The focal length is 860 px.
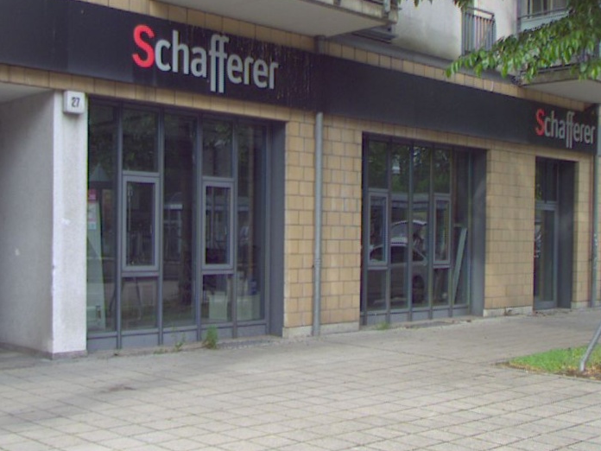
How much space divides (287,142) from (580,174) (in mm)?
8732

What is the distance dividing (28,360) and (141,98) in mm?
3296

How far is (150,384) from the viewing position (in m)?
8.10

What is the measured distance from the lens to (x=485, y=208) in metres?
16.2

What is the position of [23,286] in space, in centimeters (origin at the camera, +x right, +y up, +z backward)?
(-331, -70, -994)

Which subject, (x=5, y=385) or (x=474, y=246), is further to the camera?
(x=474, y=246)

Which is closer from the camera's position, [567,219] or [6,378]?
[6,378]

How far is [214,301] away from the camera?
48.3ft

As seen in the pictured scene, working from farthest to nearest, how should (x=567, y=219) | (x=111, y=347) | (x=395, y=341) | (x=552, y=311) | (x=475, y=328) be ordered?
1. (x=567, y=219)
2. (x=552, y=311)
3. (x=475, y=328)
4. (x=395, y=341)
5. (x=111, y=347)

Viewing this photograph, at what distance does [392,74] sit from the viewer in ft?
44.7

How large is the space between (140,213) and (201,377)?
493 inches

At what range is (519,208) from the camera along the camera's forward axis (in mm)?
16747

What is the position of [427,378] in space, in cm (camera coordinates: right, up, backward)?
(128, -152, -899)

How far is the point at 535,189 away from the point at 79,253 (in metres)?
10.3

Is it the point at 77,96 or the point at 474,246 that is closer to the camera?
the point at 77,96

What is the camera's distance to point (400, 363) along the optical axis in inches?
390

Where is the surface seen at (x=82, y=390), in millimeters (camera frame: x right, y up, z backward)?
(-2006, -1454, -7669)

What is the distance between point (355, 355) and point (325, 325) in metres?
2.26

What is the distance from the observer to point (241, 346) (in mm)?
10822

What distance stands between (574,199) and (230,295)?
811 cm

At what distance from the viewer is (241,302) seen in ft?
47.6

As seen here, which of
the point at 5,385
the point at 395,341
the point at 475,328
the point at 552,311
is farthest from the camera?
the point at 552,311

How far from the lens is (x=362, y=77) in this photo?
1313 cm
